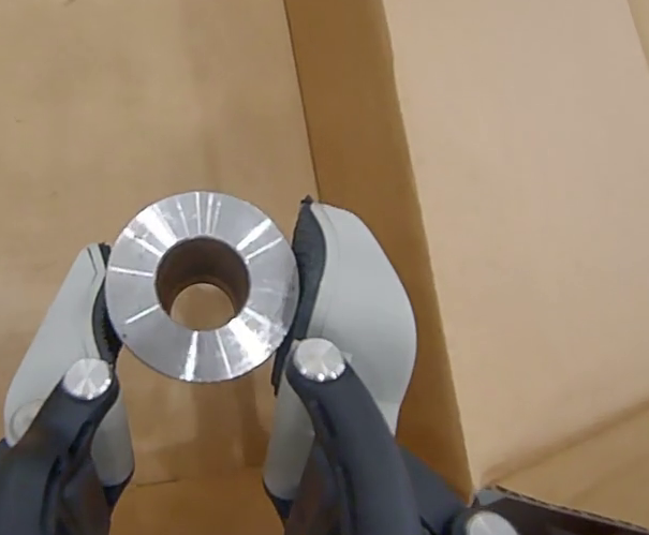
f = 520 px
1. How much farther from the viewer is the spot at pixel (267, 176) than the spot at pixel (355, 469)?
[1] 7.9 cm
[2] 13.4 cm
2
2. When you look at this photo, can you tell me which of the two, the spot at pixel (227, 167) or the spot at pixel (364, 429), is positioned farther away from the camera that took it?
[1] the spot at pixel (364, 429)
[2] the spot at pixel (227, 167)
2
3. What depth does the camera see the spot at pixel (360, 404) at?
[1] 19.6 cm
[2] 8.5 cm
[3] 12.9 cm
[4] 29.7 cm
2
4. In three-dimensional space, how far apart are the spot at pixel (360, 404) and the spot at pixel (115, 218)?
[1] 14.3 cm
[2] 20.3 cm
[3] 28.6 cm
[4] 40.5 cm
1
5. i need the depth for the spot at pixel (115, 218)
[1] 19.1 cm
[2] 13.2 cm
1
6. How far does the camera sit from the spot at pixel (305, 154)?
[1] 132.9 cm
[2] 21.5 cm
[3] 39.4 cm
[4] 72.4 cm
2
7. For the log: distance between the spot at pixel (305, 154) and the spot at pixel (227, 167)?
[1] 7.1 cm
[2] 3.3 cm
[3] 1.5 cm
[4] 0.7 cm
2
